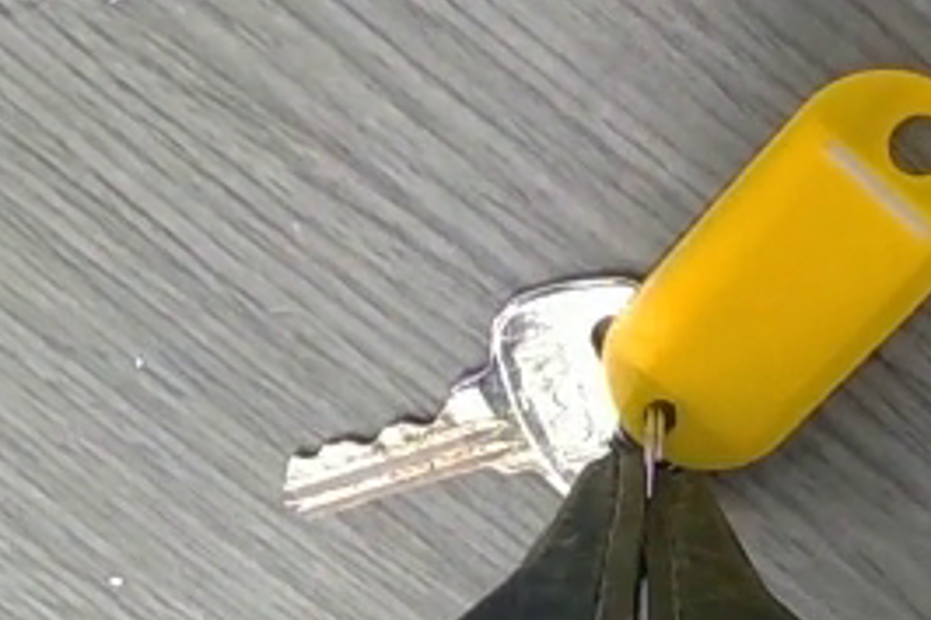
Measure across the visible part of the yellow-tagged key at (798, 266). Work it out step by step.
Actual size ≈ 2.1 cm
Edges: (723, 194), (877, 342)
Apparent size = √((877 - 723)² + (342 - 194)²) = 214 px
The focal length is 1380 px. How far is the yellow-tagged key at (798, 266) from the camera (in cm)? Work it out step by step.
Distance = focal length × actual size / apparent size = 1380 × 2.1 / 214 = 13.5 cm
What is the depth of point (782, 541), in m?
0.154
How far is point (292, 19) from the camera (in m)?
0.140
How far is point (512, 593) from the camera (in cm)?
10.8
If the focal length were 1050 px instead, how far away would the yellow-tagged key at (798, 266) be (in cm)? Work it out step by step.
Distance = focal length × actual size / apparent size = 1050 × 2.1 / 214 = 10.3 cm
